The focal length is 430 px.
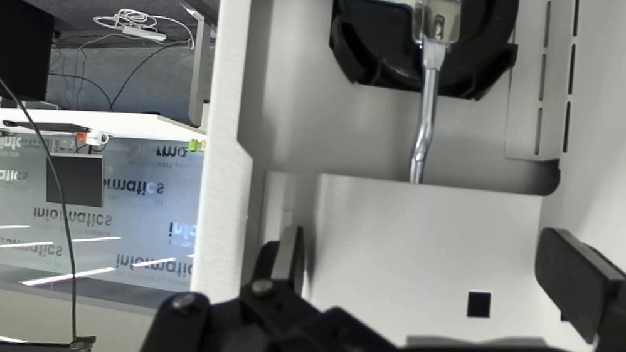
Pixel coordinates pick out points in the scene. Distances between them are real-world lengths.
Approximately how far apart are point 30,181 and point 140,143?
3.452ft

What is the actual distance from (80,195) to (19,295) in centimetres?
127.0

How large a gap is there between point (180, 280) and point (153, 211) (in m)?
0.559

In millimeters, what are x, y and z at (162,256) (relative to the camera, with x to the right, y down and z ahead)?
(-1094, 589, 3170)

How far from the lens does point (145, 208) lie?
3.263 meters

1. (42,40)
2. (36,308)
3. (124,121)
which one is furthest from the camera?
(36,308)

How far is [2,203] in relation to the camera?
367.0cm

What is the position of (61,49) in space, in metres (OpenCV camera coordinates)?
(-1.920, -0.972, 3.430)

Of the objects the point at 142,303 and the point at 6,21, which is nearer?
the point at 6,21

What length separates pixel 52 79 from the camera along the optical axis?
11.450 ft

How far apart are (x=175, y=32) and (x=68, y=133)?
1005 mm

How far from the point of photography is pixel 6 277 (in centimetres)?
357.8

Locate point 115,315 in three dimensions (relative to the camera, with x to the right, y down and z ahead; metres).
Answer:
(-1.446, 1.034, 3.206)

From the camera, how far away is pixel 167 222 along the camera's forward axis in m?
3.191

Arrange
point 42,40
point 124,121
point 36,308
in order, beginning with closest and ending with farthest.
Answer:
point 124,121 < point 42,40 < point 36,308

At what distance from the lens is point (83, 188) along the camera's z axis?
293.1 centimetres

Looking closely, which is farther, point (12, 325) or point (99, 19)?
point (12, 325)

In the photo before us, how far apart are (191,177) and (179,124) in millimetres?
947

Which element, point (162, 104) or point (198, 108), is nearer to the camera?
point (198, 108)

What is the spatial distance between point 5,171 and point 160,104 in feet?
5.189

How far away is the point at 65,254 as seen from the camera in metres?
3.431

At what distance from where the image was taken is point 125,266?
3.254m

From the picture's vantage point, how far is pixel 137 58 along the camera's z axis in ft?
10.843
